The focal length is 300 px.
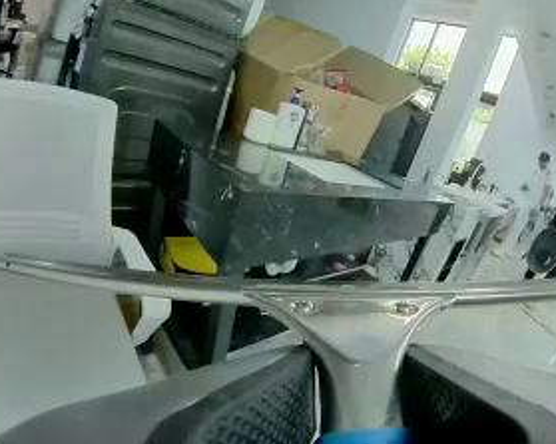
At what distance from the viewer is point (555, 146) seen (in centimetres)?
423.0

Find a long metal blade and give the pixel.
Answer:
(317, 291)

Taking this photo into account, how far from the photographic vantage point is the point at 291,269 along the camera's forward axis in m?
1.265

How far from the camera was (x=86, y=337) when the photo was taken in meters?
0.673

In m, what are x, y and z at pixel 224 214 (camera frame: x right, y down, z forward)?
(-0.092, -0.013, 0.528)

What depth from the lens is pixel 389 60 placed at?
1523 millimetres

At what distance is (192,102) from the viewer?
1124 millimetres

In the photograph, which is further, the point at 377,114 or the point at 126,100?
the point at 377,114

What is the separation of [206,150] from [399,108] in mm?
1770

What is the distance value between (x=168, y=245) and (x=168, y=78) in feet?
1.937

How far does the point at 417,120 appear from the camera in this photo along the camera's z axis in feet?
7.139

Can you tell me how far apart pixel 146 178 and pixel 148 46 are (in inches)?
19.00

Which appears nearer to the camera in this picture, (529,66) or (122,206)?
(122,206)

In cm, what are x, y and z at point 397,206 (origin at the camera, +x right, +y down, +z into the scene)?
(34.3, -4.5, 82.2)

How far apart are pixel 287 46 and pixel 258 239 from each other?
91.4 cm

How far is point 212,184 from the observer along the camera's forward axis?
1.838 ft

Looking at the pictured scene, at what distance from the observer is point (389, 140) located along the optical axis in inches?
81.00

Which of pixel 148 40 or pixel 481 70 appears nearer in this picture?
pixel 148 40
